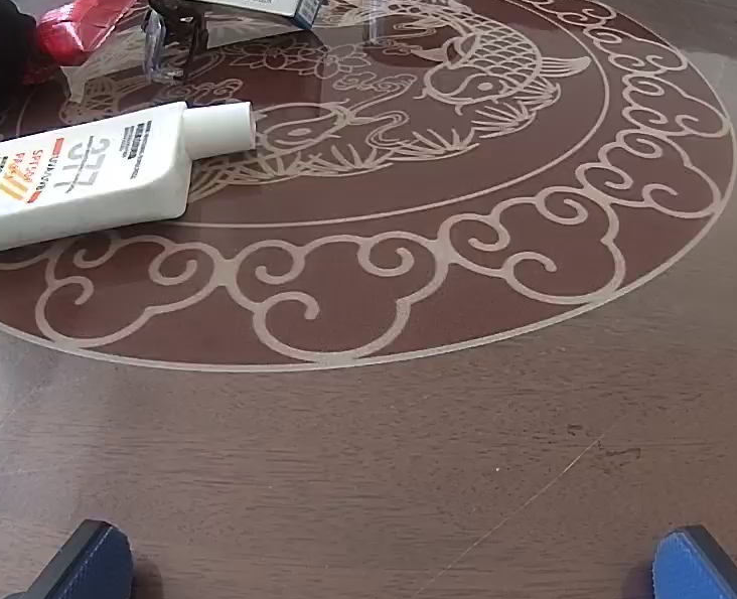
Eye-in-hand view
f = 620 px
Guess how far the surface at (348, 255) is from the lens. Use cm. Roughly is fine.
17 centimetres.
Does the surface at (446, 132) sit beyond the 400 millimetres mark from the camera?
No.
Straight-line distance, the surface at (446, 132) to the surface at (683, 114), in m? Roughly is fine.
0.10 metres.
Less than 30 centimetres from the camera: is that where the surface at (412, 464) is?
Yes.
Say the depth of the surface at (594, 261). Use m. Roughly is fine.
0.16 metres.
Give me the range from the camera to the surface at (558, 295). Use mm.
156 millimetres.
